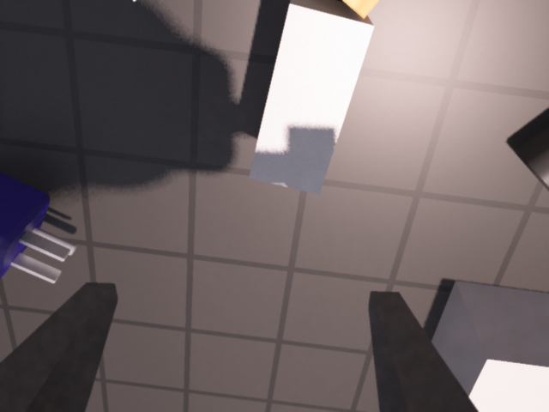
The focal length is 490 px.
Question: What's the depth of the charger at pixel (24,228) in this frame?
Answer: 18.5 cm

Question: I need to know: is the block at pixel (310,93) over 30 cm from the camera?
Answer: Nope

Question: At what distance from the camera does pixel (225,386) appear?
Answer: 26.1 cm

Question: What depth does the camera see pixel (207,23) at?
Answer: 16.8 cm

